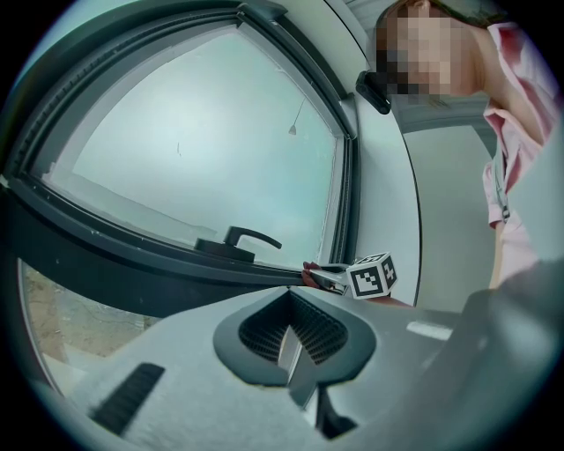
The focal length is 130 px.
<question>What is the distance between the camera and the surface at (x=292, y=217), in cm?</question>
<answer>40.9</answer>
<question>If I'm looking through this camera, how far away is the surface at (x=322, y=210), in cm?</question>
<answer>54.8</answer>
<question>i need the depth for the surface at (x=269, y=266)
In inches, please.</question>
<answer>11.5</answer>
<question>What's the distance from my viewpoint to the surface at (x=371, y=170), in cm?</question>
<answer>58.2</answer>
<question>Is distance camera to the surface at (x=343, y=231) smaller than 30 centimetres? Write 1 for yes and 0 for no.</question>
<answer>0</answer>
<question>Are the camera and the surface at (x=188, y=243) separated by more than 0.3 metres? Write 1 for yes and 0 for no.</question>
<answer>0</answer>
